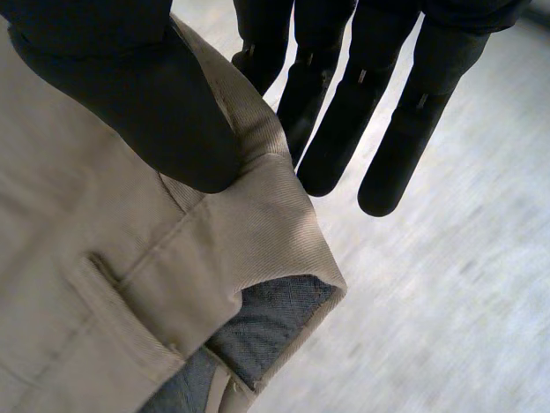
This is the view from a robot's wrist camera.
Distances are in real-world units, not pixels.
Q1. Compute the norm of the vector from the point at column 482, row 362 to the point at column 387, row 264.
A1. 19.8 centimetres.

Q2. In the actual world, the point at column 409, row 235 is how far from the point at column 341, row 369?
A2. 26.8 centimetres.

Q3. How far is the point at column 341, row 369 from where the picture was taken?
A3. 49.3 centimetres.

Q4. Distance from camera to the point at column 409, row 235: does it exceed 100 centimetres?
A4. No.

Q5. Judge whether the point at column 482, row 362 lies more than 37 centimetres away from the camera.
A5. Yes.

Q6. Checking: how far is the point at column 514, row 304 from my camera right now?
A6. 58.5 centimetres.

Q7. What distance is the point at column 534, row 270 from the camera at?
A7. 62.6 centimetres.

